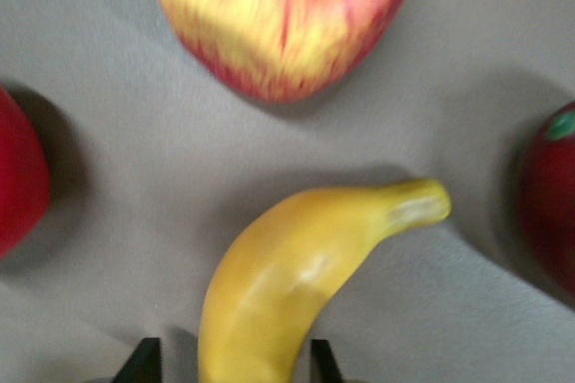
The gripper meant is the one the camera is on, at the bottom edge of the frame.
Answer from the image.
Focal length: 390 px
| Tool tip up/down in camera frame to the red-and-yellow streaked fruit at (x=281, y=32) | up |
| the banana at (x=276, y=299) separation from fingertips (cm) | 6.1 |
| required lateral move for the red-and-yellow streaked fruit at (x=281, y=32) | right |
